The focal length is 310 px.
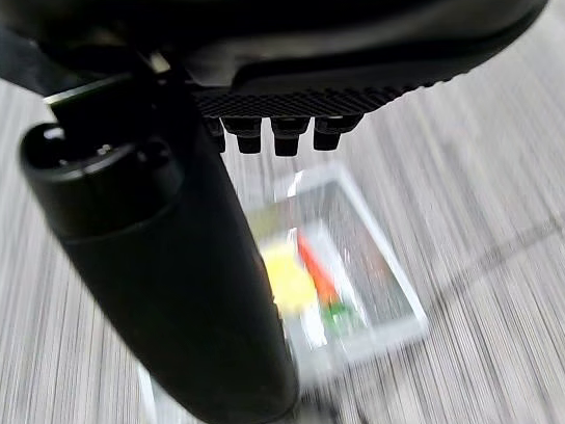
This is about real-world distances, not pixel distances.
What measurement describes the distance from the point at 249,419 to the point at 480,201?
2.305 feet

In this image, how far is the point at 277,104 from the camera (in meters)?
0.074

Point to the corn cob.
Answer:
(289,276)

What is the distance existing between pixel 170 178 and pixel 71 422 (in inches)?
28.35

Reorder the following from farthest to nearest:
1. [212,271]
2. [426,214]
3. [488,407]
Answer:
1. [426,214]
2. [488,407]
3. [212,271]

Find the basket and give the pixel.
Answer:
(377,296)

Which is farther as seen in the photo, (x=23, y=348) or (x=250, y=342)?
(x=23, y=348)

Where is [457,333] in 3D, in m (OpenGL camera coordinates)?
(0.306, -0.212, -0.561)

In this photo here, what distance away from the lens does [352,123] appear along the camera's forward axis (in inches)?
4.49

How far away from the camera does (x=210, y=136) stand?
0.211 ft

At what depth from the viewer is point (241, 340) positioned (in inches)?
3.45

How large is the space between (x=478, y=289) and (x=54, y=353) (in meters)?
0.822

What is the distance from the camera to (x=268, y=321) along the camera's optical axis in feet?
0.313

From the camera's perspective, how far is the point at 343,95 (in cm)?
7.0

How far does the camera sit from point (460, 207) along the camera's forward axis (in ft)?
2.165

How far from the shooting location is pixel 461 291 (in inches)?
23.20

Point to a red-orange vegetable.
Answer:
(318, 270)

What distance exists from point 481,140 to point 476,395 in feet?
1.704

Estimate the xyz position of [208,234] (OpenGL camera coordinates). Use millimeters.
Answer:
(-15, -5, -63)

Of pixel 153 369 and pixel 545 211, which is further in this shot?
pixel 545 211
